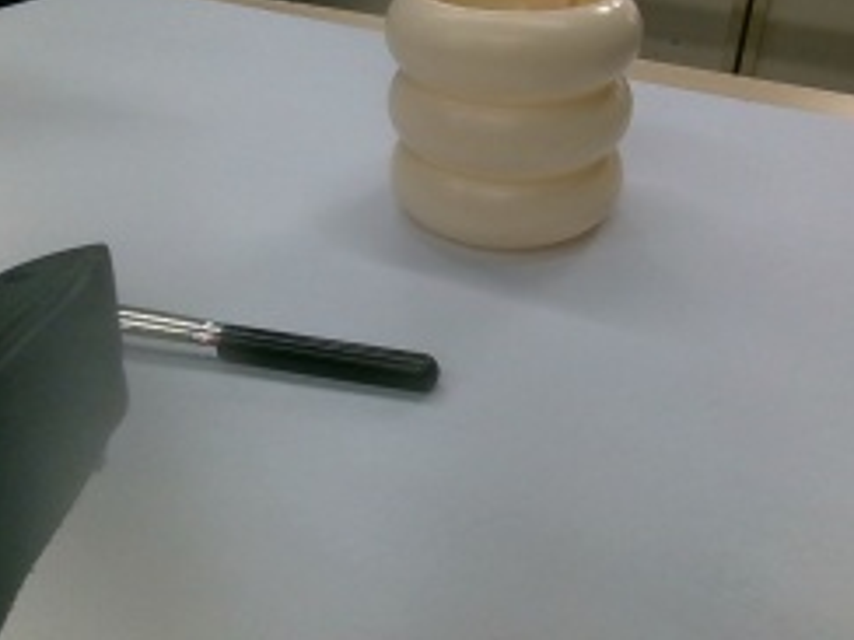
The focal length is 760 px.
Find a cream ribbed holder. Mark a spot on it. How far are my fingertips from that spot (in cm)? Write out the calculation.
Where the fingertips would meet: at (483, 262), depth: about 11.2 cm
Cream ribbed holder: at (512, 36), depth: about 26.8 cm
Ahead = object depth - fingertip depth = 26.8 - 11.2 = 15.6 cm
Right of the fingertips: about 2.3 cm
Down from the fingertips: about -7.1 cm
Total distance = sqrt(ahead^2 + right^2 + down^2) = sqrt(15.6^2 + 2.3^2 + (-7.1)^2) = 17.3 cm
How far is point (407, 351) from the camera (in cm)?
24.8
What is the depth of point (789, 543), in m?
0.196
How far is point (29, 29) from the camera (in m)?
0.591
